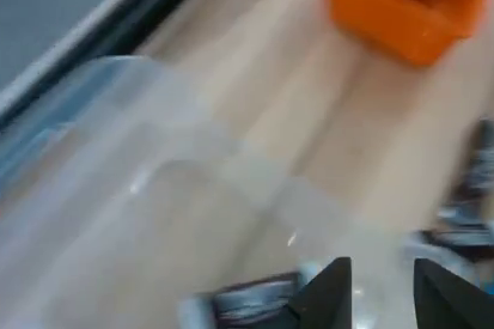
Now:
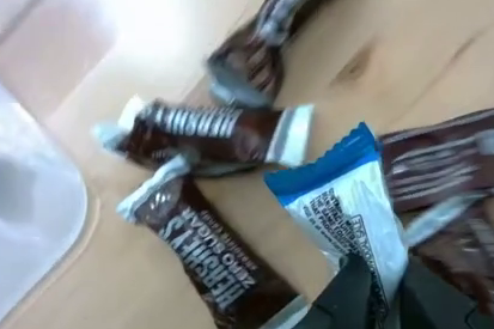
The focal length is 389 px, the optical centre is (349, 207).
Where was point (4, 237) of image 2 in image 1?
hidden
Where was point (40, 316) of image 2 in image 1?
out of view
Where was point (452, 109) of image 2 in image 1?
out of view
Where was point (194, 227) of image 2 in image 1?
hidden
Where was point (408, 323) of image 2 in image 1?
on the gripper
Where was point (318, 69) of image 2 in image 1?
[493, 198]
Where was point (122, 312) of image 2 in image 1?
out of view
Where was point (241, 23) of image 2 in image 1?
[443, 173]
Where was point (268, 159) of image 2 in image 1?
out of view
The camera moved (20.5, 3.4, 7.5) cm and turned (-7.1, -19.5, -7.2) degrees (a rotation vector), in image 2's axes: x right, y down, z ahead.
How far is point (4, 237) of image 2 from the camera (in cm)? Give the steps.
Match in image 1: hidden, so can't triangulate
Estimated depth: about 15.4 cm
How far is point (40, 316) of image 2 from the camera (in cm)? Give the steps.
Match in image 1: out of view, so can't triangulate
Estimated depth: about 14.8 cm
